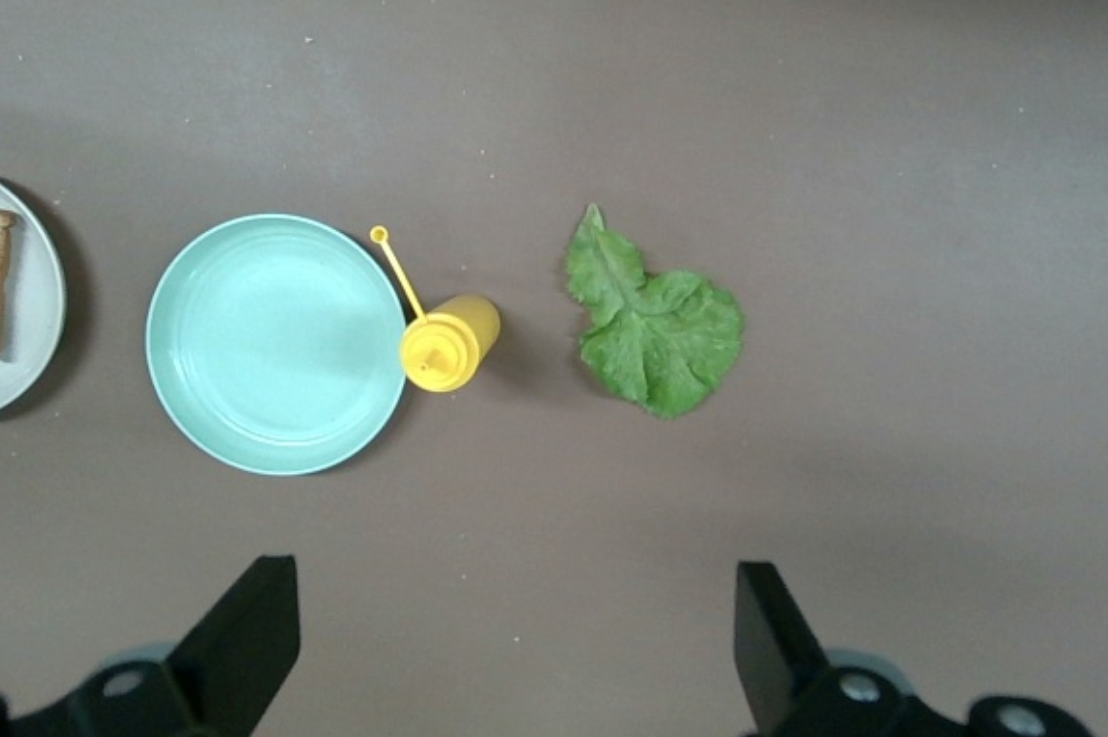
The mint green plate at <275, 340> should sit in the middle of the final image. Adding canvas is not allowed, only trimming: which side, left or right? right
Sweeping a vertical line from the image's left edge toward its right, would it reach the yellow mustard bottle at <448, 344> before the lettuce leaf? yes
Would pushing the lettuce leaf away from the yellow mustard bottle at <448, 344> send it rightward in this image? yes
